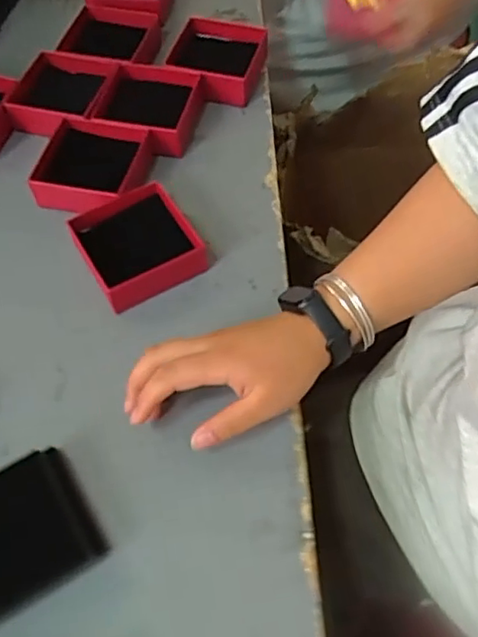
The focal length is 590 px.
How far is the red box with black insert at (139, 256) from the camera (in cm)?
49.8
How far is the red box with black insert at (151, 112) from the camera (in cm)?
58.1
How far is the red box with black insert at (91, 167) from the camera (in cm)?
54.8
